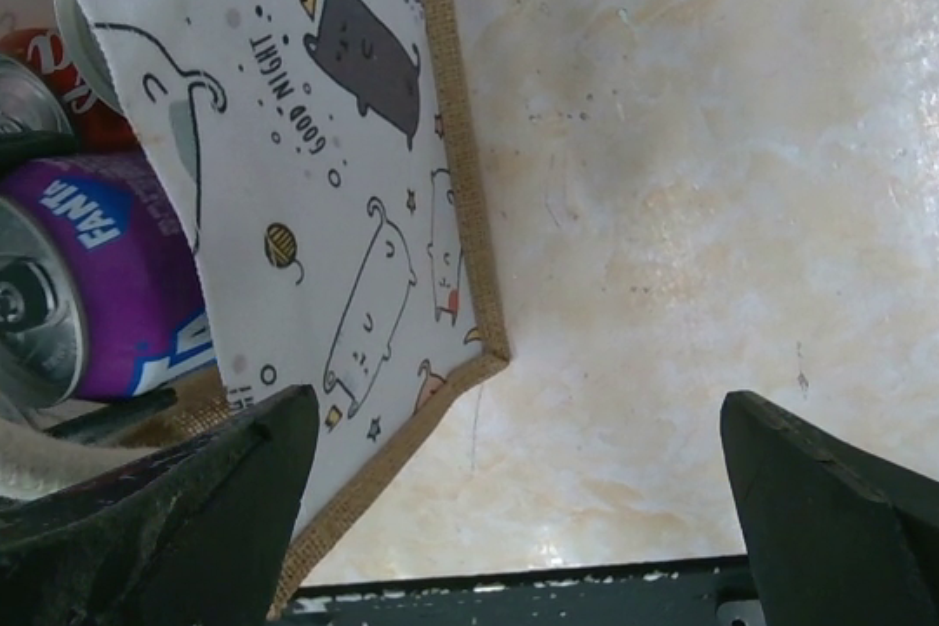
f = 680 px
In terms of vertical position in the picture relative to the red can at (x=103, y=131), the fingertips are further down.
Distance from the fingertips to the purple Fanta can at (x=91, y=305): 10.2 centimetres.
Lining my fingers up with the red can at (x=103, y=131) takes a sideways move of 12.3 centimetres to the left.
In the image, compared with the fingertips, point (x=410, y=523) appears lower.
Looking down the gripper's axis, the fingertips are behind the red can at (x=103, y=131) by 8.6 centimetres.
